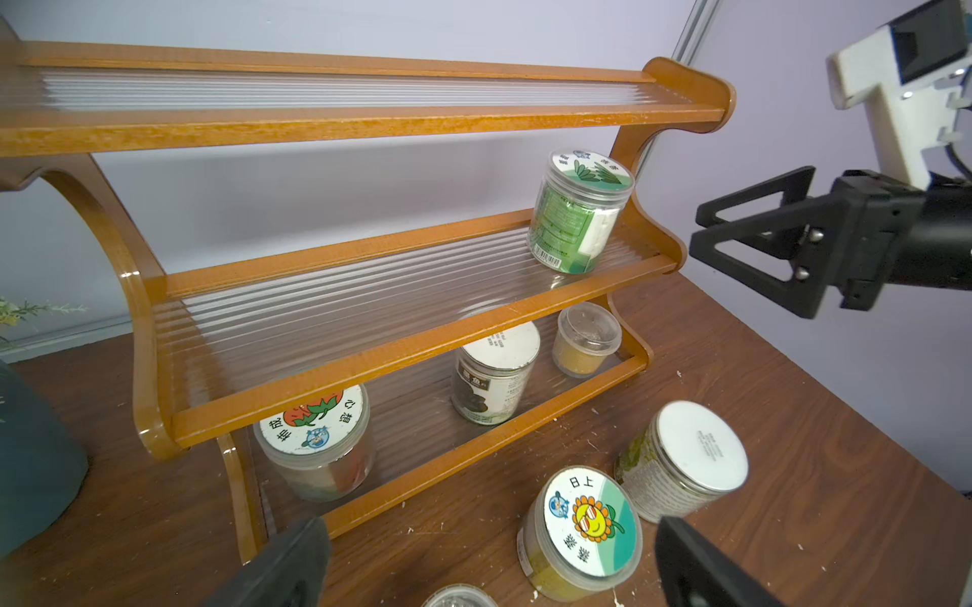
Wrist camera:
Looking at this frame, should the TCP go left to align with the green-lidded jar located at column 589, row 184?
No
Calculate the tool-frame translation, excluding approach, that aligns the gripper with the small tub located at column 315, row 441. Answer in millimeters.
128 millimeters to the left, 98 millimeters down
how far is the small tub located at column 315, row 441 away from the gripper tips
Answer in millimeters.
207 millimeters
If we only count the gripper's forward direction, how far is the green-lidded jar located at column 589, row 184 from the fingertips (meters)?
0.259 meters
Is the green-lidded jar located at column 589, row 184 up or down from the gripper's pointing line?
Up
